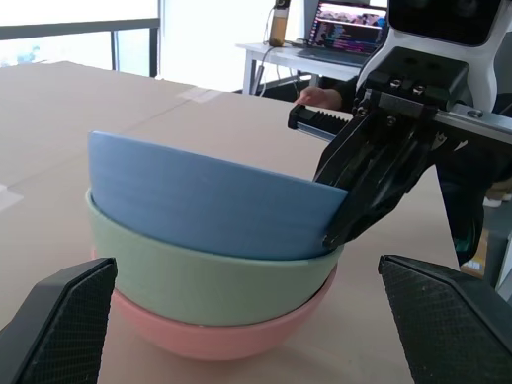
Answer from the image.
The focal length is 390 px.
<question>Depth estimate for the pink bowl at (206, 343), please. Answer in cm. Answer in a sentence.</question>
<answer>The camera sees the pink bowl at (206, 343) at a depth of 18.1 centimeters.</answer>
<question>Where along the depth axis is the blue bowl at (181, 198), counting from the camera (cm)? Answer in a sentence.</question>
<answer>The distance between the lens and the blue bowl at (181, 198) is 14.8 centimeters.</answer>
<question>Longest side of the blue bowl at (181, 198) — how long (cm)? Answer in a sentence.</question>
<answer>The estimate for the length of the blue bowl at (181, 198) is 10.6 centimeters.</answer>
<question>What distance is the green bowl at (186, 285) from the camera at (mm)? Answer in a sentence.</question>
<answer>From the lens, the green bowl at (186, 285) is about 165 millimeters away.</answer>
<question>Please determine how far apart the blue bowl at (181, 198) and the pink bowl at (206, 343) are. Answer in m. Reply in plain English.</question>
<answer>Straight-line distance, the blue bowl at (181, 198) to the pink bowl at (206, 343): 0.073 meters.</answer>
